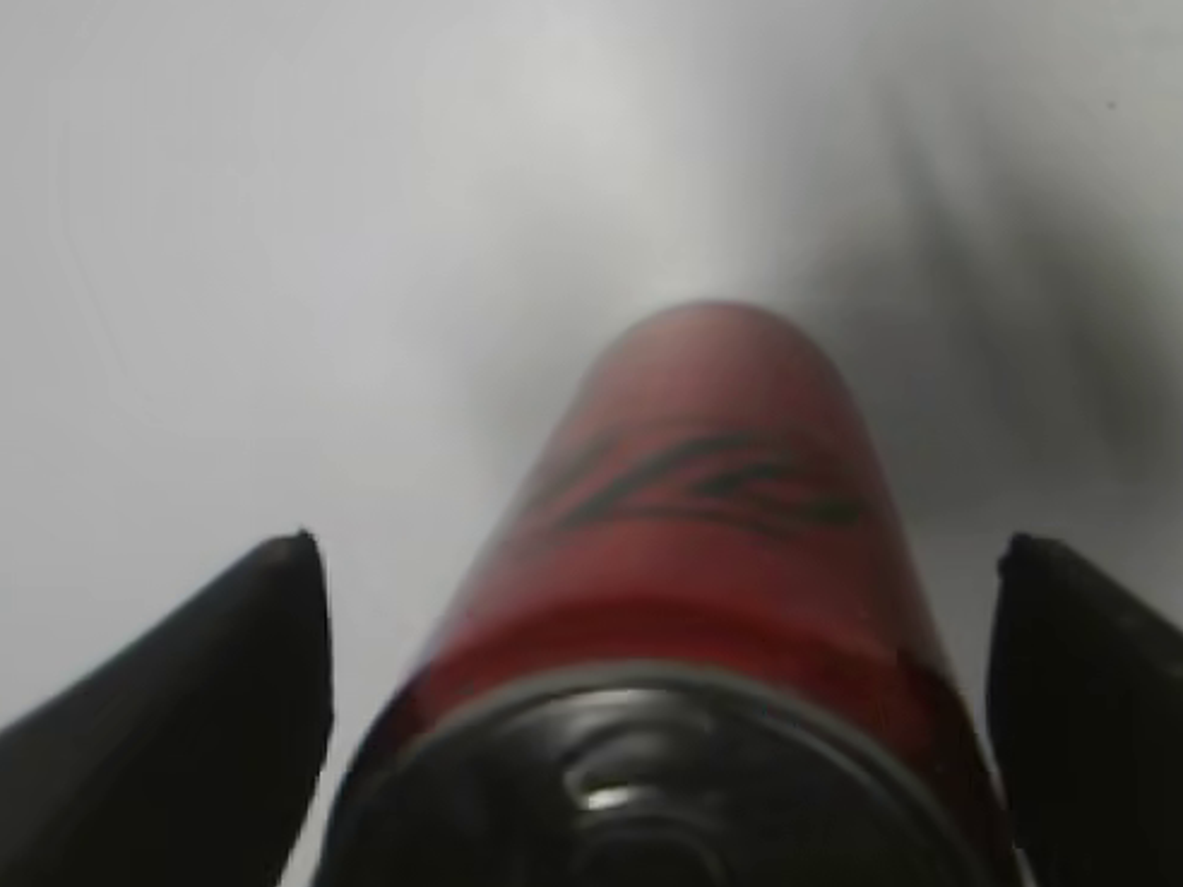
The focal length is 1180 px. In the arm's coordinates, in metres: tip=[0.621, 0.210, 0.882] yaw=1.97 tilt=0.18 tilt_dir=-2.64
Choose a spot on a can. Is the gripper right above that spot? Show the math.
Can: at (679, 710)
Spot straight below the gripper: (649, 620)
Gap right in the picture: about 0.003 m
Gap up in the picture: about 0.010 m (measured parallel to the ground, though from here the point appears below the landing spot)
Picture right, in the arm's axes = (cos(yaw), sin(yaw)) = (cos(1.97), sin(1.97)) = (-0.389, 0.921)
Picture up, in the arm's axes = (-sin(yaw), cos(yaw)) = (-0.921, -0.389)
Move = gap right * picture right + gap up * picture up = 0.003 * (-0.389, 0.921) + 0.010 * (-0.921, -0.389) = (-0.010, -0.001) m
Target = tip + move = (0.621, 0.210) + (-0.010, -0.001) = (0.611, 0.209) m
Length of the move = sqrt((-0.010)^2 + (-0.001)^2) = 0.010 m
Lined up (within 0.02 m)? 0.010 < 0.02, so yes
